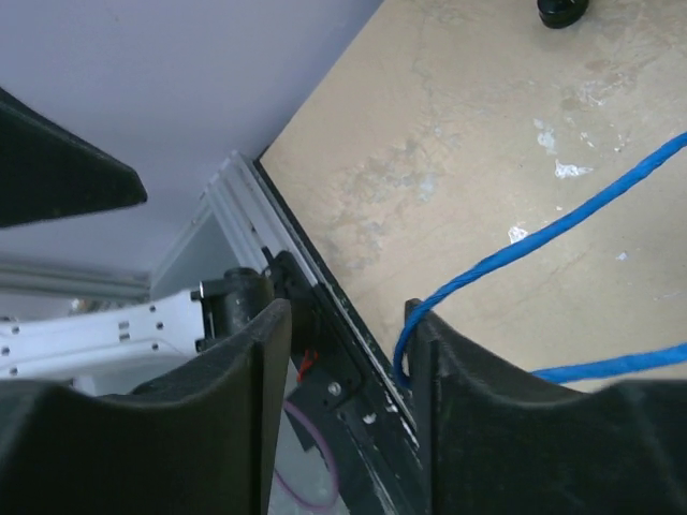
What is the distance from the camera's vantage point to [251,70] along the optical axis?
1.757 ft

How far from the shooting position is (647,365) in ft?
1.028

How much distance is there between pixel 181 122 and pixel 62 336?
0.311m

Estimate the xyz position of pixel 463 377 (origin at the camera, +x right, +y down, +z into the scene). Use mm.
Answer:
(21, 22, 80)

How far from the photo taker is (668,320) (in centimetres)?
31.3

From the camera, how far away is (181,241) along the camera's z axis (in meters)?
0.680

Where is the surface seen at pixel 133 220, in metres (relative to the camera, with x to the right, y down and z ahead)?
(-0.319, -0.063, 0.616)

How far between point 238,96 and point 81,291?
0.374m

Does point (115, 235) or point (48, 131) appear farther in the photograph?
point (115, 235)

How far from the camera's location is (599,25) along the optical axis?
1.218 feet

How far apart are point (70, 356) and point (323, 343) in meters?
0.241

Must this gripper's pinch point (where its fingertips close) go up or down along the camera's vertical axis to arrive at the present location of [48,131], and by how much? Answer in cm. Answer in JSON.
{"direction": "up", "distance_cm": 5.8}

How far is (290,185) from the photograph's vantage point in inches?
22.26

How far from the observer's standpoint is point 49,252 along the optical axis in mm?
584

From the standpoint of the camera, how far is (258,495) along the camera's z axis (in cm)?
9.8

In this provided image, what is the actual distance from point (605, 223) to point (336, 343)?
0.935 ft

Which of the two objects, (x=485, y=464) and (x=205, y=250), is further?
(x=205, y=250)

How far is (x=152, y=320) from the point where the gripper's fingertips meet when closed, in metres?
0.278

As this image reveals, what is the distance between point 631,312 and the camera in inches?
12.84

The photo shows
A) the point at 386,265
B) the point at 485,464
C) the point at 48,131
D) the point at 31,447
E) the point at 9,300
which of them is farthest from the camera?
the point at 9,300

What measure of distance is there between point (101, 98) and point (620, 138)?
528mm

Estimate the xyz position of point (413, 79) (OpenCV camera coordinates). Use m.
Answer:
(0.072, -0.208, 0.476)

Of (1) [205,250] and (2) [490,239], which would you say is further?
(1) [205,250]

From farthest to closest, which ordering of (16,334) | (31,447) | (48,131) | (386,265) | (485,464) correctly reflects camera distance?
(386,265)
(16,334)
(48,131)
(485,464)
(31,447)

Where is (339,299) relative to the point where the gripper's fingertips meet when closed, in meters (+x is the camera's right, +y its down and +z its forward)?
(-0.011, 0.026, 0.337)

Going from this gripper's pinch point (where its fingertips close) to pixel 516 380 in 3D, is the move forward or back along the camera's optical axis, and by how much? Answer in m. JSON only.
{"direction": "back", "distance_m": 0.072}

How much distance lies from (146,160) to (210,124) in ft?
0.319
